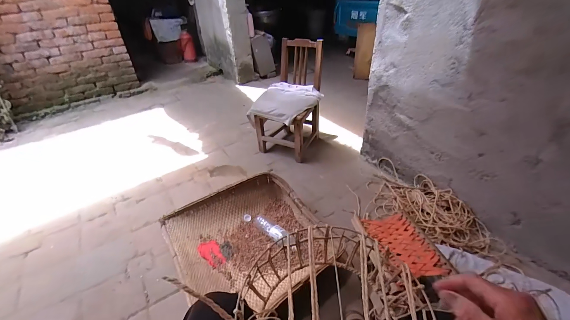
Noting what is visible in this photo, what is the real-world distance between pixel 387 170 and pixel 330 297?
0.85 m

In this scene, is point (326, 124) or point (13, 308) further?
point (326, 124)

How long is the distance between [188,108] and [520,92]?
2310 millimetres

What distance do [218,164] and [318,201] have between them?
719 mm

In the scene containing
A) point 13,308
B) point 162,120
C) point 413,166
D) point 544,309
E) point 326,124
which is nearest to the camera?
point 544,309

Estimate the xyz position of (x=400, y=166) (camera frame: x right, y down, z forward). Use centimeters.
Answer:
(61.8, 3.4, 143.3)

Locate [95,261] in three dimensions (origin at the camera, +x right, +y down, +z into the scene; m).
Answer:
(-0.798, 0.429, 1.123)

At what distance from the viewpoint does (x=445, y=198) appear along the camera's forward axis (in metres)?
1.24

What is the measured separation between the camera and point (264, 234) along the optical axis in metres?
1.15

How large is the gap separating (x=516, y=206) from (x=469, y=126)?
1.206 feet

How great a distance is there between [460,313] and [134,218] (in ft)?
4.65

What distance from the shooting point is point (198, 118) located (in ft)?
7.28

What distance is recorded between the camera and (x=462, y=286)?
11.96 inches

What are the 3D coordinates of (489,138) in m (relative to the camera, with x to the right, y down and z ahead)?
(0.773, -0.080, 1.006)

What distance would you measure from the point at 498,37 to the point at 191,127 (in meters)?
1.92

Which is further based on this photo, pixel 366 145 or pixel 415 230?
pixel 366 145

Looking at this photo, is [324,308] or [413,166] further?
[413,166]

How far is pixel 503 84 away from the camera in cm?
93.4

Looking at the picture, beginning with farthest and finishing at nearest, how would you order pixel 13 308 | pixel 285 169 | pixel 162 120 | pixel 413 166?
pixel 162 120, pixel 285 169, pixel 413 166, pixel 13 308

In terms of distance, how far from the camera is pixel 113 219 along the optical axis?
1.34m

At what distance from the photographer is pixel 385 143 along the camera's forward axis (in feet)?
4.79

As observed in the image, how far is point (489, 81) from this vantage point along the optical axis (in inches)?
38.13

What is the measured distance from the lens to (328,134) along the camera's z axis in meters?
1.89
